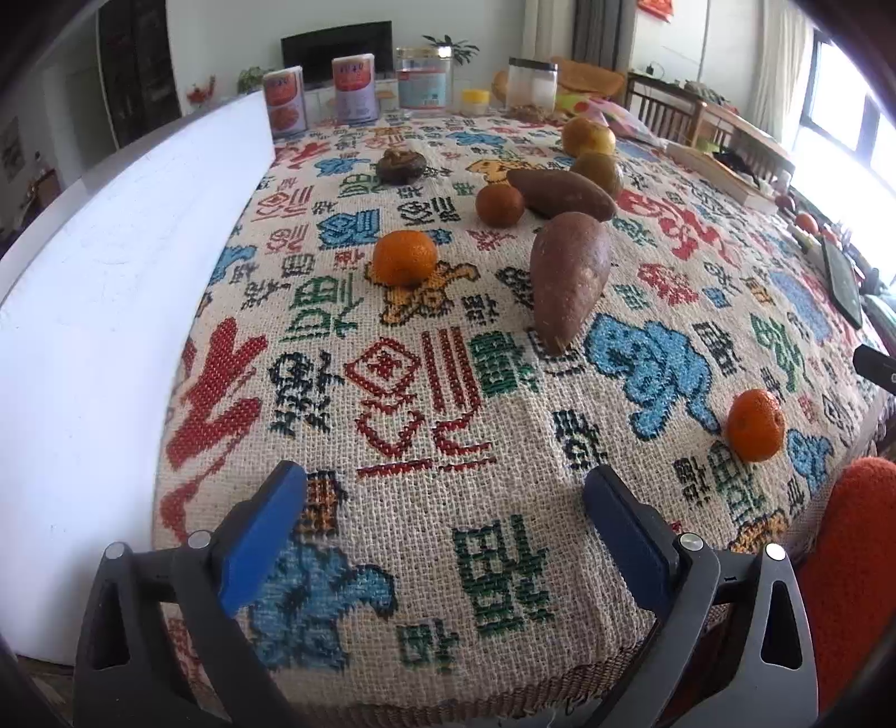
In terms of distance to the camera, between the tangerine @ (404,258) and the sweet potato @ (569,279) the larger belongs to the tangerine.
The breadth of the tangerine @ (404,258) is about 1.3 inches.
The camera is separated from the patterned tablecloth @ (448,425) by 5.0 inches.
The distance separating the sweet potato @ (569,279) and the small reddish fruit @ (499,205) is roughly 3.8 inches.
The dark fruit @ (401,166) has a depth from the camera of 9.6 inches.
